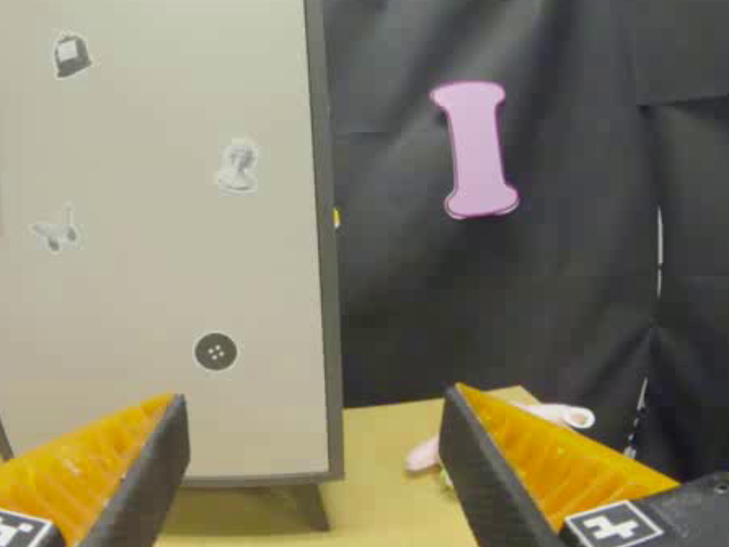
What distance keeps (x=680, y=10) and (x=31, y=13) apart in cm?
115.8

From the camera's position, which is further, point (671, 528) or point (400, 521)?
point (400, 521)

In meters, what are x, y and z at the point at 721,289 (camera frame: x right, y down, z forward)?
(0.764, 0.073, 0.938)

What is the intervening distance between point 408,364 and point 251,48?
2.841 feet

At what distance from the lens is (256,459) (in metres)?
0.526

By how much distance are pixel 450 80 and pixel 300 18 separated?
0.664 m

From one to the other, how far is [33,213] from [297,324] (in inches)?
11.00

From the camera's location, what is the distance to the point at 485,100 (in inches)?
39.72

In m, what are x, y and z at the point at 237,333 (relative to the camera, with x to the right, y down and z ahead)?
(-0.118, 0.067, 0.484)

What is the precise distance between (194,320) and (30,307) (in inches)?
6.64

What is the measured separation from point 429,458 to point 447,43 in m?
0.900

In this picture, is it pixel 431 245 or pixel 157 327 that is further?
pixel 431 245

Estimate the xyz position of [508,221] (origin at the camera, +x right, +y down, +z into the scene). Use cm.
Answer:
(30.5, -11.7, 107.8)

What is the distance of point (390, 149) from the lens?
103.2 centimetres

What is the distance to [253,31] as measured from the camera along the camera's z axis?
1.375ft

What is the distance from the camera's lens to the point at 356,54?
100.2cm

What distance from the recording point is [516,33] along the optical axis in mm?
987

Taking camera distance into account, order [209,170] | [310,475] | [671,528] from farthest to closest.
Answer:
1. [310,475]
2. [209,170]
3. [671,528]

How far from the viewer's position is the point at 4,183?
1.325 ft

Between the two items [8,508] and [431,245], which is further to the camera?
[431,245]

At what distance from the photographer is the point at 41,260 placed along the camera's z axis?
42.9 cm

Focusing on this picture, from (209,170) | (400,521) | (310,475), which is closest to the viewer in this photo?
(209,170)

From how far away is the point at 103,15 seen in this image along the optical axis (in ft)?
1.267
